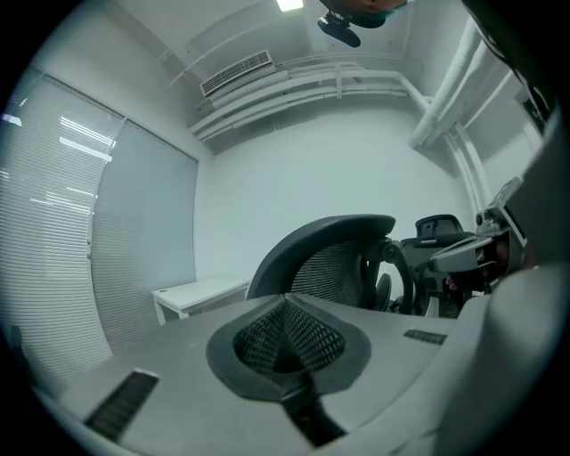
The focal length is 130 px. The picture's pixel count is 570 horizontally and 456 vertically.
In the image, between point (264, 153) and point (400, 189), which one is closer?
point (400, 189)

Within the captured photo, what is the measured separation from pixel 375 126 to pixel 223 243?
241.3cm

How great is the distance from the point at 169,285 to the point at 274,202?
4.757 feet

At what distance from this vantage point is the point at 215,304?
1.375 m

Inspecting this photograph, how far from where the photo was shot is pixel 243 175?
1678 mm

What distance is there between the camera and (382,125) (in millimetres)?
1216

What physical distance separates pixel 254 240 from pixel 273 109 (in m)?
1.653

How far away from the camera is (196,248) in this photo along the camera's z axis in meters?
1.479

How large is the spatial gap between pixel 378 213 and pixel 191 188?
7.176 ft

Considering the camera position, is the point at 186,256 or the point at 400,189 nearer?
the point at 400,189

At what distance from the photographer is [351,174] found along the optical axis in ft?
4.175

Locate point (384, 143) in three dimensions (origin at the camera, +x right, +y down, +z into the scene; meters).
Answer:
(1.158, -0.962, 1.192)

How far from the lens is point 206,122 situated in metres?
1.375

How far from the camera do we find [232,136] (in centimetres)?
190.1

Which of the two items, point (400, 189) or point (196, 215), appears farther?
point (196, 215)

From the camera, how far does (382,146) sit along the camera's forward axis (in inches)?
47.13

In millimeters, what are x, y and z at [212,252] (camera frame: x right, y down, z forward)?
(-957, 342, 1655)
